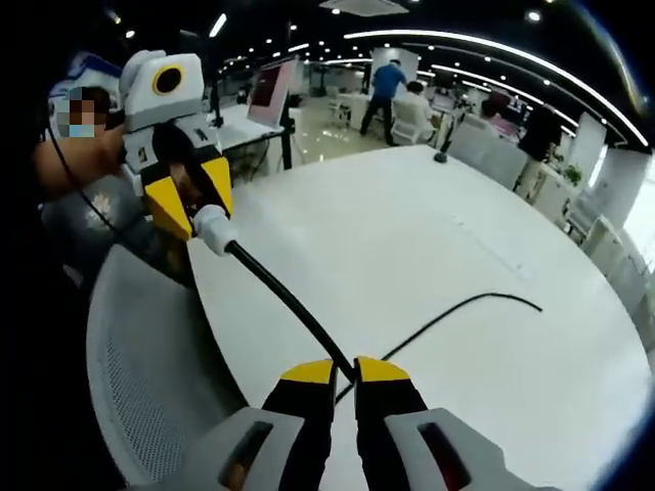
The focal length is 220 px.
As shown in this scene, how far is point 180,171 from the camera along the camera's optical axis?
140mm

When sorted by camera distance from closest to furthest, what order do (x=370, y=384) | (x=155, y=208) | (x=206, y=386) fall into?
(x=370, y=384) < (x=155, y=208) < (x=206, y=386)

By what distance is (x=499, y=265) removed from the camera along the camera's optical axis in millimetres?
411

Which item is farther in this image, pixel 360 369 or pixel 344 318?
pixel 344 318

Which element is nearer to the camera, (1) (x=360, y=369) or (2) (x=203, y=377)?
(1) (x=360, y=369)

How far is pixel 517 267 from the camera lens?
0.408 metres

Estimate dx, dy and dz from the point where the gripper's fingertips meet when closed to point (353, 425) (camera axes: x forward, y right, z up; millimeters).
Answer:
(78, 16, -148)

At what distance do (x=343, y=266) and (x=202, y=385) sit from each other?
1.019ft

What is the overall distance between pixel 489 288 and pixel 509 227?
0.331 m

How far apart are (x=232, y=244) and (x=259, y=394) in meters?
0.226

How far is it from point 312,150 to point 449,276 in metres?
3.028

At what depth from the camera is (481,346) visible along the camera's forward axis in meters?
0.277

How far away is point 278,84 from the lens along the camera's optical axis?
496mm

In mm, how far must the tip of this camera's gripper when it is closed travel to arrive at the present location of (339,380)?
161

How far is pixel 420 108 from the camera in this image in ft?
6.487

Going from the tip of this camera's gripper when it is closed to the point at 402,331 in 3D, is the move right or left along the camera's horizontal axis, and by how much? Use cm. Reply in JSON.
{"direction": "right", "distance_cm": 9.6}

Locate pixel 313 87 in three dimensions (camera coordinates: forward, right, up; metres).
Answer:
(4.482, -0.618, 4.425)

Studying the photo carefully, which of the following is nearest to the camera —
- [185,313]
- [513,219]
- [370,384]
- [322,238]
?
[370,384]

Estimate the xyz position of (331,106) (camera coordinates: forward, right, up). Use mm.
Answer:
(3860, -125, 3145)

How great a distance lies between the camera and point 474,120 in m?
1.621

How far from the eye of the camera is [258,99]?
1.985 feet

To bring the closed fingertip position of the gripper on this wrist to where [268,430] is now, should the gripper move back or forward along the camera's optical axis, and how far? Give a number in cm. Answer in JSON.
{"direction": "back", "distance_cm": 7.9}

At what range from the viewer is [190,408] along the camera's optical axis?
171 millimetres

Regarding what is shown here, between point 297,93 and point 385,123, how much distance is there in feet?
10.800

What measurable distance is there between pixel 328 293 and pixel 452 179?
705mm

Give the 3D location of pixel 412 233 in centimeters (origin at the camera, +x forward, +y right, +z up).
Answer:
(47.0, 17.2, 4.6)

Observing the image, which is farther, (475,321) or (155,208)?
(475,321)
